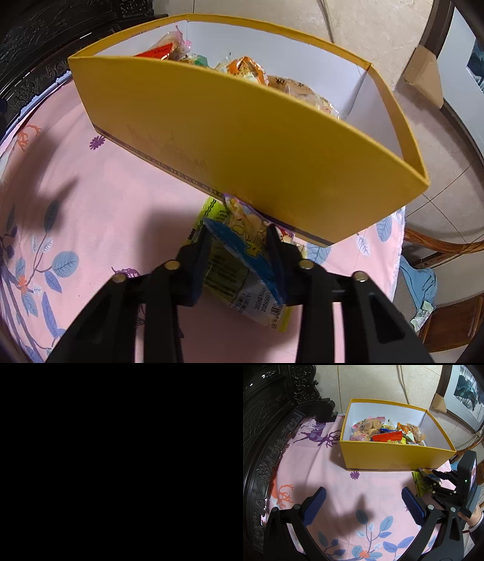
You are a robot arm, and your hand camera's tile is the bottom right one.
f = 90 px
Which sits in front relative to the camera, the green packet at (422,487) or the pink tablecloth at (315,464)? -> The green packet.
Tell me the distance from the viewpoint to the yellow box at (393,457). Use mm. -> 197 millimetres.
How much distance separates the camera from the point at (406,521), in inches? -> 7.3 inches.
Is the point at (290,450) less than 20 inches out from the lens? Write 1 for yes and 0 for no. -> 1
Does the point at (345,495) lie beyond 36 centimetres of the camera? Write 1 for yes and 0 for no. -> 0
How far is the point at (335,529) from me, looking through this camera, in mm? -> 174 millimetres.
